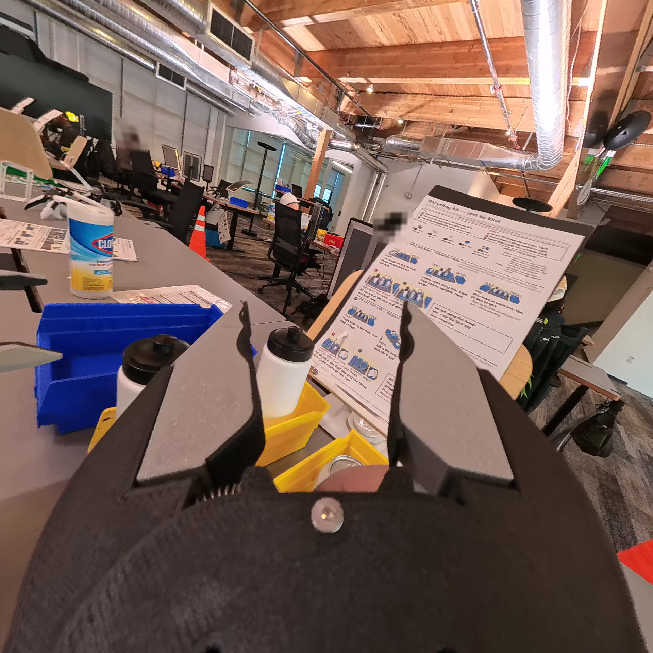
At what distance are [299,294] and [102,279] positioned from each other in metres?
3.113

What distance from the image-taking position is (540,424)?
8.254 ft

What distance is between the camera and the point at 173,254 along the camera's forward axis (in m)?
1.190

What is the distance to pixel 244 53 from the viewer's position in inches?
150.32

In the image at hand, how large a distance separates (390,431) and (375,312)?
17.18 inches

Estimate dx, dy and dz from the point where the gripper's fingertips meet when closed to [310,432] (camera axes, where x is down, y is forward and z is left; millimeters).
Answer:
(191, 305, 26)

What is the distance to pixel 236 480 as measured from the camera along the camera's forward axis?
0.229ft

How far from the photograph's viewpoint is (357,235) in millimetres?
953

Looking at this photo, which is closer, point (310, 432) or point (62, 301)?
point (310, 432)

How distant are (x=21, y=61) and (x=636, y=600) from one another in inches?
324.48

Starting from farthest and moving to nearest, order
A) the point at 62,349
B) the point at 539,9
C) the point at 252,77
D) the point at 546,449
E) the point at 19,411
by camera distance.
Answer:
the point at 252,77 > the point at 539,9 > the point at 62,349 > the point at 19,411 > the point at 546,449

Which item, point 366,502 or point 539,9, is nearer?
point 366,502

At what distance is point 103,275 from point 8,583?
2.056 feet

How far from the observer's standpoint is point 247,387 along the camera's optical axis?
3.19 inches

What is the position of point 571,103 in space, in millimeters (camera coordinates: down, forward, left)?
(-2846, 3502, -3128)

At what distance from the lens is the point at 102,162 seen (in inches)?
172.59

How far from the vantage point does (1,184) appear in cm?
125.5

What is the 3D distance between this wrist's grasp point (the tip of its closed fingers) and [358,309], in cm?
37.0

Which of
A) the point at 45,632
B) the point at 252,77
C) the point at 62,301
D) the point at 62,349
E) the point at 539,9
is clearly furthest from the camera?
the point at 252,77

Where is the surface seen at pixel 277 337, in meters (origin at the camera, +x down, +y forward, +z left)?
(0.015, 0.371, 0.066)

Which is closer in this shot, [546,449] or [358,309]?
[546,449]

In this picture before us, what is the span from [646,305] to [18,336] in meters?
7.456

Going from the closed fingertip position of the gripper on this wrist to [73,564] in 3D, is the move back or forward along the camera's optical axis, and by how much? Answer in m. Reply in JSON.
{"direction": "back", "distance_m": 0.106}

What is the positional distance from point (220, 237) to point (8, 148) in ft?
10.371

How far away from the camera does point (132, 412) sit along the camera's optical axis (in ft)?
0.240

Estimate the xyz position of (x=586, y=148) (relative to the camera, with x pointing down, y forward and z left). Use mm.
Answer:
(-1807, 2781, -2640)

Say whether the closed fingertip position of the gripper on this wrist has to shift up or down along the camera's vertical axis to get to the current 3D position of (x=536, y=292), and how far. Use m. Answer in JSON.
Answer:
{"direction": "up", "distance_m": 0.038}
